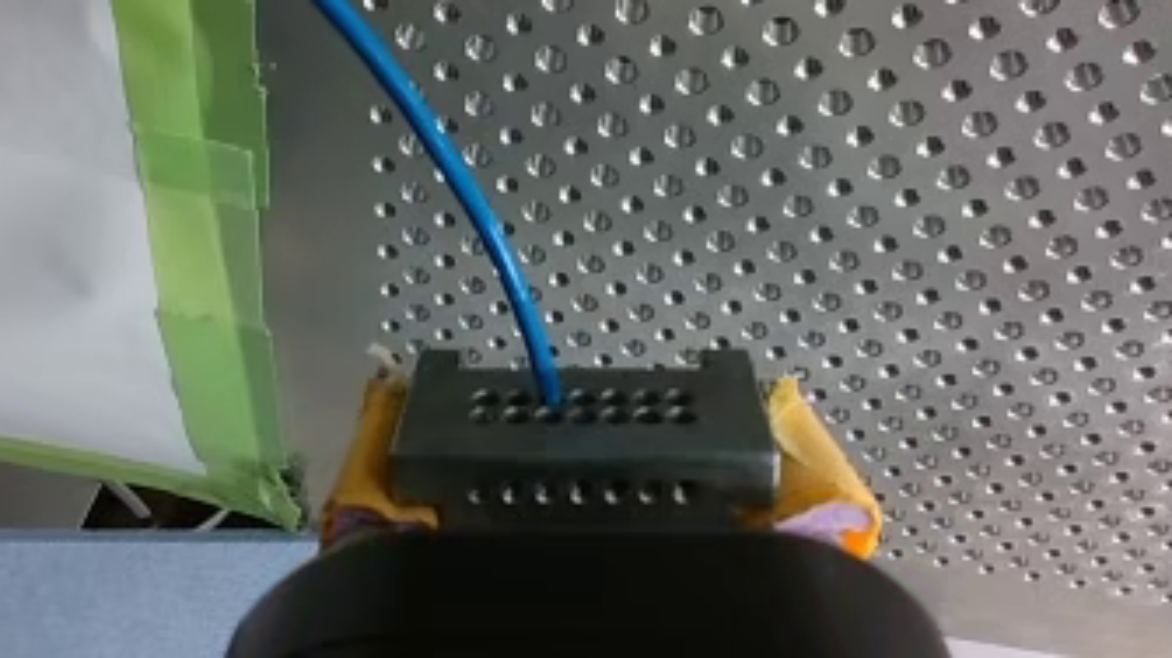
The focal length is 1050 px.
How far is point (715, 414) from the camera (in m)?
0.115
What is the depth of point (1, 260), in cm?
40.0
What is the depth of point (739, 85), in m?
0.294
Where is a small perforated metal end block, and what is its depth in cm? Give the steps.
Position in the image: (648, 456)
Edges: (397, 439), (771, 439)
Size in the image = 771 - 397 = 374 px
Real size ≈ 4.0 cm
Depth = focal length × real size / size in the image = 1050 × 4.0 / 374 = 11.2 cm
